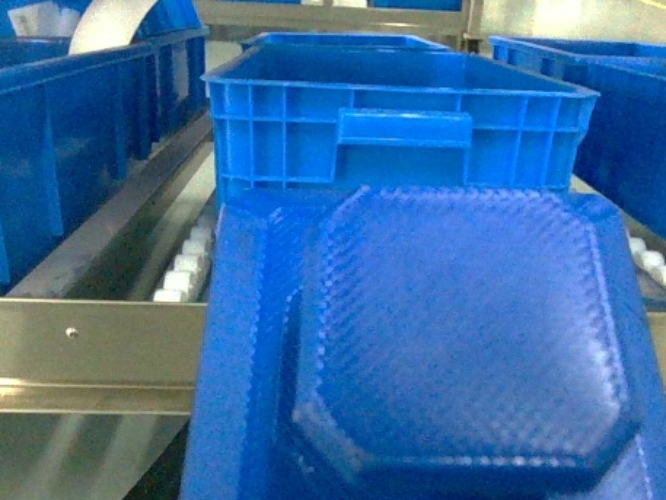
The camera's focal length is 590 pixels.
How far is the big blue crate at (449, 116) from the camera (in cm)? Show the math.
Actual size ≈ 30.4 cm
Opposite edges: (214, 124), (589, 112)
Apparent size = √((589 - 214)² + (124 - 112)²) = 375 px
Depth = focal length × actual size / apparent size = 590 × 30.4 / 375 = 47.8 cm
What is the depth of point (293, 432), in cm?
6.9
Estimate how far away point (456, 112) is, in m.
0.469
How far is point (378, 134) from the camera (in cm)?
46.0
